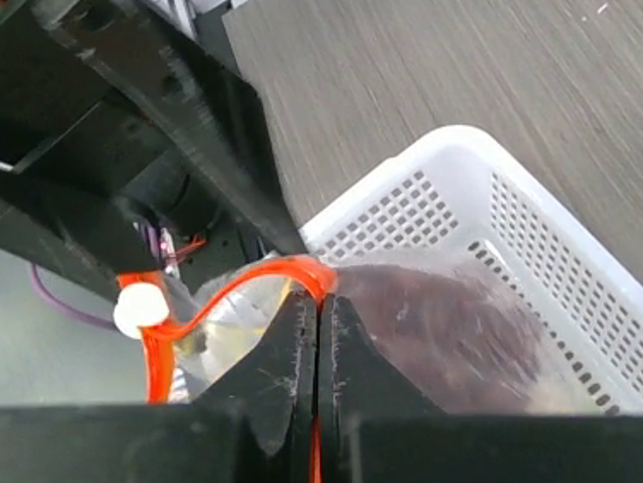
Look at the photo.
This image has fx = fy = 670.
please estimate depth for the spot at <214, 113>
Measure in inches. Round it. Return JSON.
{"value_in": 9}
Please determine how far apart the spot at <508, 192> and the spot at <214, 113> are. Measure in inches. Round it. Return JSON.
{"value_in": 11}
The spot at <154, 341> or the spot at <267, 432>: which one is nearer the camera? Return JSON.
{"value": "spot at <267, 432>"}
